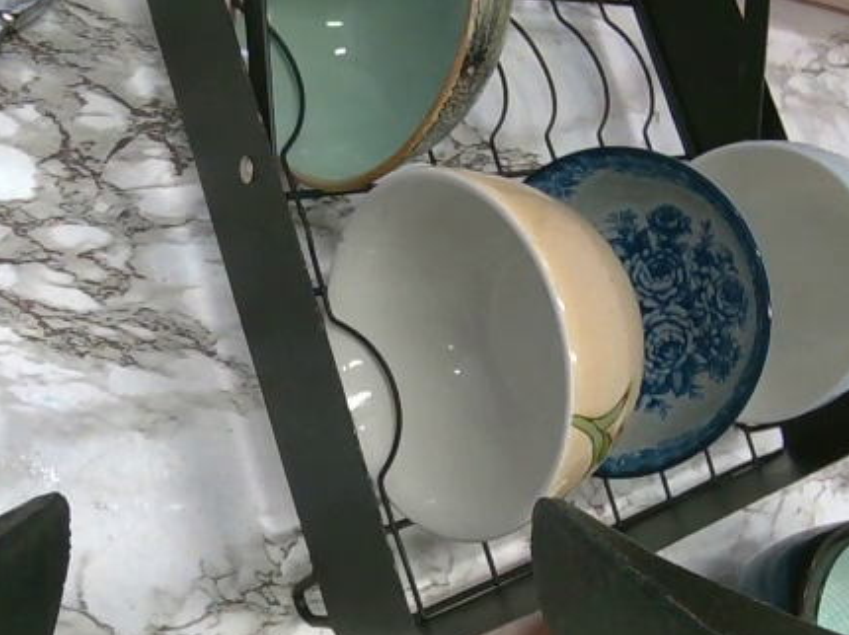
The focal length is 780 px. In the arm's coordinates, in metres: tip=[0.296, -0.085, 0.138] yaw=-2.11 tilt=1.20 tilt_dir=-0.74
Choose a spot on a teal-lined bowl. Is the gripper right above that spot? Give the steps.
Teal-lined bowl: at (368, 44)
Going straight down, the gripper lands at: (144, 569)
Offset right in the image ≈ 0.054 m
Offset up in the image ≈ 0.184 m
Image right, in the arm's axes = (cos(yaw), sin(yaw)) = (cos(-2.11), sin(-2.11)) = (-0.513, -0.858)
Image up, in the arm's axes = (-sin(yaw), cos(yaw)) = (0.858, -0.513)
Move = offset right × image right + offset up × image up = 0.054 × (-0.513, -0.858) + 0.184 × (0.858, -0.513) = (0.130, -0.141) m
Target = tip + move = (0.296, -0.085) + (0.130, -0.141) = (0.426, -0.226) m
Length of the move = √(0.130² + (-0.141)²) = 0.192 m
Lined up (within 0.02 m)? 0.192 ≥ 0.02, so no
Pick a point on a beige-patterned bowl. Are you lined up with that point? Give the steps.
Beige-patterned bowl: at (484, 379)
Going straight down, the gripper lands at: (144, 569)
Offset right in the image ≈ 0.097 m
Offset up in the image ≈ 0.062 m
Image right, in the arm's axes = (cos(yaw), sin(yaw)) = (cos(-2.11), sin(-2.11)) = (-0.513, -0.858)
Image up, in the arm's axes = (-sin(yaw), cos(yaw)) = (0.858, -0.513)
Move = offset right × image right + offset up × image up = 0.097 × (-0.513, -0.858) + 0.062 × (0.858, -0.513) = (0.003, -0.115) m
Target = tip + move = (0.296, -0.085) + (0.003, -0.115) = (0.299, -0.200) m
Length of the move = √(0.003² + (-0.115)²) = 0.115 m
Lined up (within 0.02 m)? 0.115 ≥ 0.02, so no
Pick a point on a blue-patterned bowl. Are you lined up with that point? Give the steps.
Blue-patterned bowl: at (674, 308)
Going straight down, the gripper lands at: (144, 569)
Offset right in the image ≈ 0.180 m
Offset up in the image ≈ 0.099 m
Image right, in the arm's axes = (cos(yaw), sin(yaw)) = (cos(-2.11), sin(-2.11)) = (-0.513, -0.858)
Image up, in the arm's axes = (-sin(yaw), cos(yaw)) = (0.858, -0.513)
Move = offset right × image right + offset up × image up = 0.180 × (-0.513, -0.858) + 0.099 × (0.858, -0.513) = (-0.007, -0.205) m
Target = tip + move = (0.296, -0.085) + (-0.007, -0.205) = (0.289, -0.290) m
Length of the move = √((-0.007)² + (-0.205)²) = 0.205 m
Lined up (within 0.02 m)? 0.205 ≥ 0.02, so no
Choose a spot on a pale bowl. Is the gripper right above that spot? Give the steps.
Pale bowl: at (812, 271)
Going straight down, the gripper lands at: (144, 569)
Offset right in the image ≈ 0.231 m
Offset up in the image ≈ 0.116 m
Image right, in the arm's axes = (cos(yaw), sin(yaw)) = (cos(-2.11), sin(-2.11)) = (-0.513, -0.858)
Image up, in the arm's axes = (-sin(yaw), cos(yaw)) = (0.858, -0.513)
Move = offset right × image right + offset up × image up = 0.231 × (-0.513, -0.858) + 0.116 × (0.858, -0.513) = (-0.019, -0.258) m
Target = tip + move = (0.296, -0.085) + (-0.019, -0.258) = (0.277, -0.343) m
Length of the move = √((-0.019)² + (-0.258)²) = 0.259 m
Lined up (within 0.02 m)? 0.259 ≥ 0.02, so no
